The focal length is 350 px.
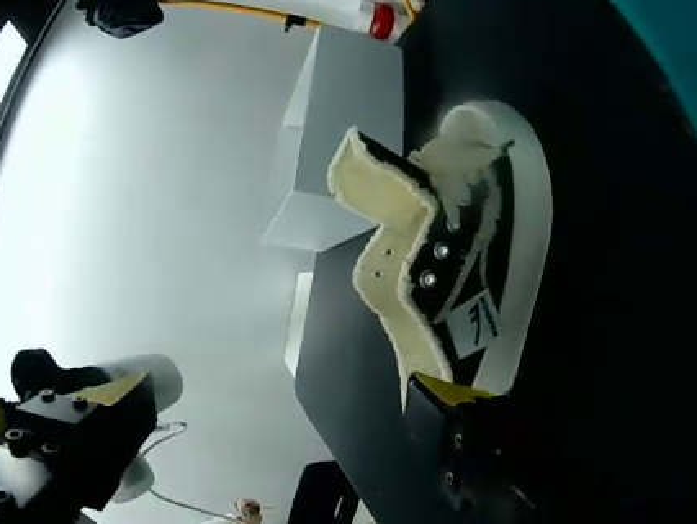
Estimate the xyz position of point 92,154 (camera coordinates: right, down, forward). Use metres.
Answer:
(-1.285, -0.564, 1.342)

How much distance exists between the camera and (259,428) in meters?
1.59

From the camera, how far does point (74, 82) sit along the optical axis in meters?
1.29

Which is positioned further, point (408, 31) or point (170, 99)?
point (170, 99)

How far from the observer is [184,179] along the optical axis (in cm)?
150.5

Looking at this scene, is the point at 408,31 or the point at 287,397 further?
the point at 287,397

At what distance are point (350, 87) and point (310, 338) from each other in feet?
1.71

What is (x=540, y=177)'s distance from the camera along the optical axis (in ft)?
0.67

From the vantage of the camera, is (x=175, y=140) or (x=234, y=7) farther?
(x=175, y=140)

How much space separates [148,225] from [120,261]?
228mm

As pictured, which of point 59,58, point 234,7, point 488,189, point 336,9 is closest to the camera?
point 488,189

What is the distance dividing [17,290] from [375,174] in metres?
1.97

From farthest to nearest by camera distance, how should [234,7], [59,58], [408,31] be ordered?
[59,58], [234,7], [408,31]

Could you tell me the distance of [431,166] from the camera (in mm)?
213

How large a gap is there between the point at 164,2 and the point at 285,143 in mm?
1023

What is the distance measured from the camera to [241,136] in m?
1.60

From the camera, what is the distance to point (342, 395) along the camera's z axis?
1.645ft

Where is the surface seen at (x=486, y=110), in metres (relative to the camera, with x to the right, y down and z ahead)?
(0.105, -0.107, 0.220)

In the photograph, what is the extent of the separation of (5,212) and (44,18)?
137.6 cm

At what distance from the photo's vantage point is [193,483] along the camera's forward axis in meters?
1.44

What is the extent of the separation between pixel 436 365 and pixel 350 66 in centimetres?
41.0

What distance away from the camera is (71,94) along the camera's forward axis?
128.7cm

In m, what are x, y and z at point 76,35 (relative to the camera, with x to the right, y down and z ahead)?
(-1.600, -1.449, 1.272)
